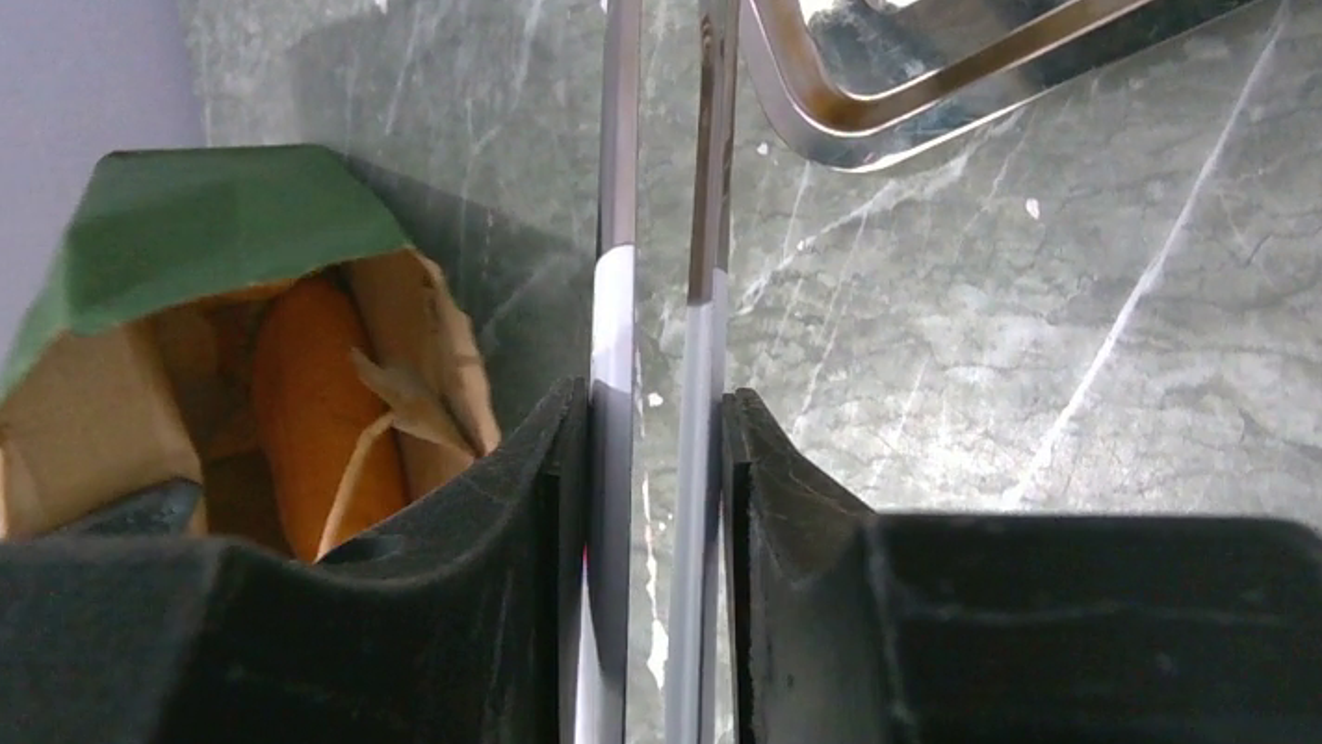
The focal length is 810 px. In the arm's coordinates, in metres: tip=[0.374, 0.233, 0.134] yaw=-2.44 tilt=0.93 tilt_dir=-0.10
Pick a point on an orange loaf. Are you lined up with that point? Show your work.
Orange loaf: pixel (314, 336)
Spot straight below the gripper: (968, 288)
Offset right in the image ≈ -0.311 m
Offset up in the image ≈ -0.063 m
Image right, in the arm's axes = (cos(yaw), sin(yaw)) = (cos(-2.44), sin(-2.44)) = (-0.764, -0.645)
Image up, in the arm's axes = (-sin(yaw), cos(yaw)) = (0.645, -0.764)
Move = offset right * image right + offset up * image up = -0.311 * (-0.764, -0.645) + (-0.063) * (0.645, -0.764) = (0.197, 0.249) m
Target = tip + move = (0.374, 0.233) + (0.197, 0.249) = (0.571, 0.482) m
Length of the move = sqrt(0.197^2 + 0.249^2) = 0.318 m
Lined up (within 0.02 m)? 0.318 >= 0.02, so no
